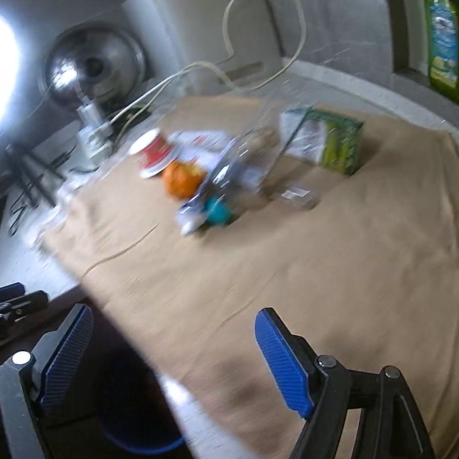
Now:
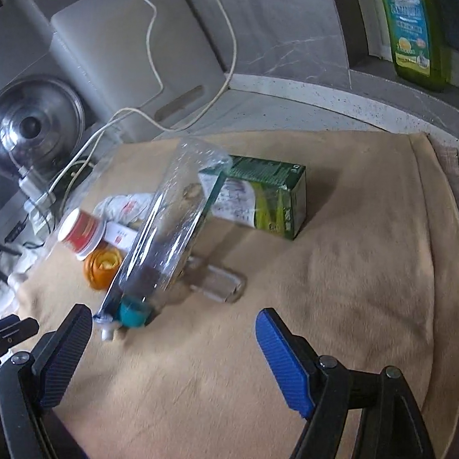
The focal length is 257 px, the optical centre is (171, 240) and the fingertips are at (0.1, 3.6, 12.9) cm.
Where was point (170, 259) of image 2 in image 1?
[254, 175]
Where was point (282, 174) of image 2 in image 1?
[348, 122]
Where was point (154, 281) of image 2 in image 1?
[240, 187]
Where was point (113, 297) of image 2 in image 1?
[204, 191]
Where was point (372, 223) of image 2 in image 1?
[409, 176]
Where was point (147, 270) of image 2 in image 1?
[235, 178]
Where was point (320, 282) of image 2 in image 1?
[374, 204]
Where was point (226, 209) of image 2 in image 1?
[298, 147]
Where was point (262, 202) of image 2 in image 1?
[332, 140]
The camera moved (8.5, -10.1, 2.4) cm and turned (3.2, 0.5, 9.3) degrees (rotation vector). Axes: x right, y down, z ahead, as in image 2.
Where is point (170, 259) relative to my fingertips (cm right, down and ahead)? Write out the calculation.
Same point in image 1: (254, 175)
Lens distortion: too large to triangulate
Depth by eye ≈ 23.3 cm
Right of the camera = (x - centre x) · depth / focal length = (170 - 171) · 23.3 / 257 = -0.1 cm
Down from the camera = (y - centre y) · depth / focal length = (259 - 240) · 23.3 / 257 = 1.7 cm
From the fingertips = (right, down, depth) - fingertips = (-0.1, 1.7, 23.3) - (0.1, 3.6, 12.9) = (-0.2, -1.9, 10.4) cm
Between the fingers? no
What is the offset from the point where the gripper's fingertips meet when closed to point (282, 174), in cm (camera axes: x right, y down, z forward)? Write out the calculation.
Same point in image 1: (348, 122)
Lens distortion: too large to triangulate
Depth by eye ≈ 21.2 cm
Right of the camera ≈ 10.0 cm
Down from the camera ≈ -6.0 cm
From the fingertips = (right, down, depth) - fingertips = (10.0, -6.0, 21.2) - (0.1, 3.6, 12.9) = (9.9, -9.6, 8.3) cm
Between the fingers? no
